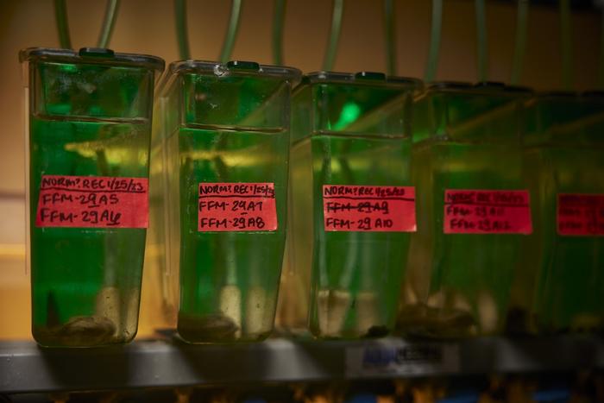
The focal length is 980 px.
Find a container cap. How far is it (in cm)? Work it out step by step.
Pixel: (91, 58)
Opposite edges: (19, 53), (164, 63)
Span in pixels = √((164 − 19)² + (63 − 53)²) = 145 px
True span ≈ 7.4 cm
Distance = focal length × true span ÷ span in pixels = 980 × 7.4 ÷ 145 = 50.0 cm
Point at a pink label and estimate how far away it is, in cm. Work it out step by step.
Pixel: (92, 202)
Opposite edges: (38, 202), (147, 202)
Span in pixels = 147 − 38 = 109 px
True span ≈ 5.6 cm
Distance = focal length × true span ÷ span in pixels = 980 × 5.6 ÷ 109 = 50.3 cm
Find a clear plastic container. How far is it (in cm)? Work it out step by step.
Pixel: (86, 191)
Opposite edges: (84, 346), (89, 48)
Span in pixels = √((89 − 84)² + (346 − 48)²) = 298 px
True span ≈ 15.2 cm
Distance = focal length × true span ÷ span in pixels = 980 × 15.2 ÷ 298 = 50.0 cm
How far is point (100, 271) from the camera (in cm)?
50.0
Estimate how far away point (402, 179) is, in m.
0.547
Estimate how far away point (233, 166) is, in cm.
51.6
